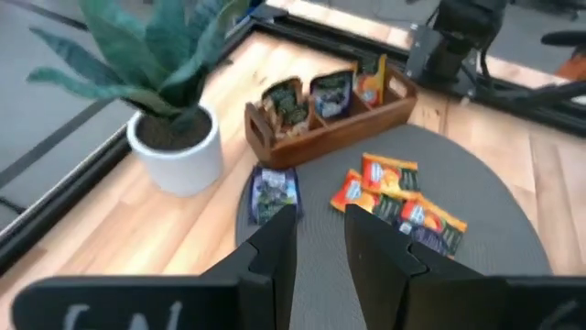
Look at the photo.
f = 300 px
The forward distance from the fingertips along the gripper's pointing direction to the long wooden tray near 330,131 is 0.273 metres.
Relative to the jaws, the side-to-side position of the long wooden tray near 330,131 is 0.033 metres to the right.
